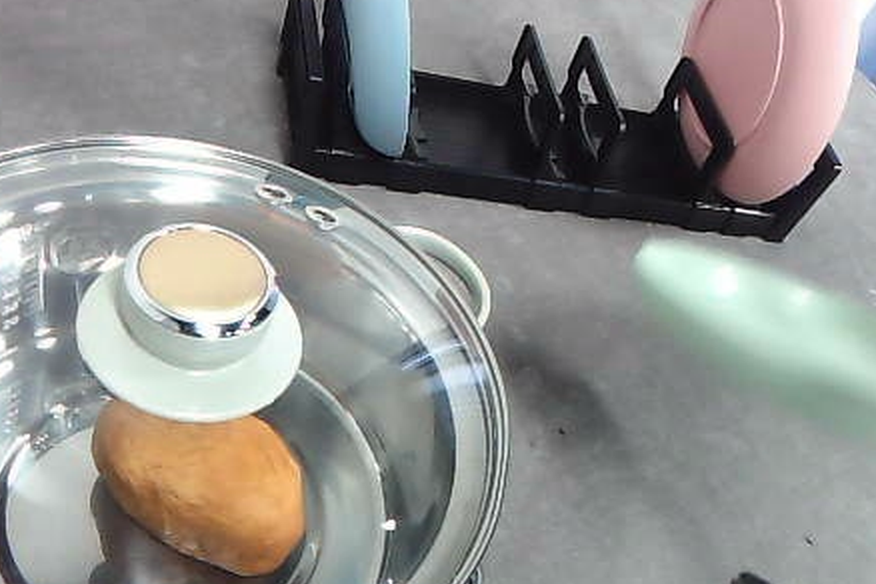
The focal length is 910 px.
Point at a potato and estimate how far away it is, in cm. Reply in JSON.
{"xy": [211, 487], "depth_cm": 34.0}
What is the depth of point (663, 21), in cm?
93.6
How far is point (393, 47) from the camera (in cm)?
52.1
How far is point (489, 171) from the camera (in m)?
0.660
